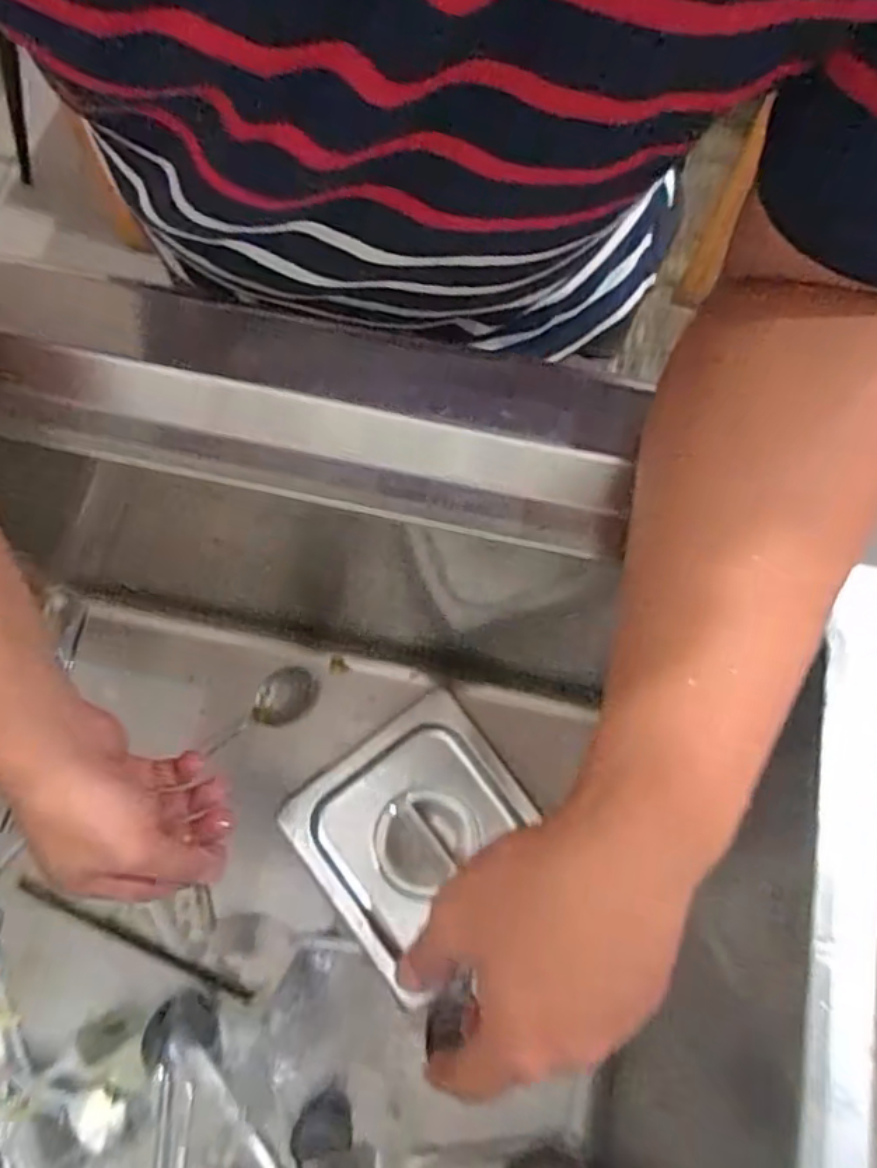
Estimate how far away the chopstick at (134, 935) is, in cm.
56.1
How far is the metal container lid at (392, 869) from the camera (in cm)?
57.2
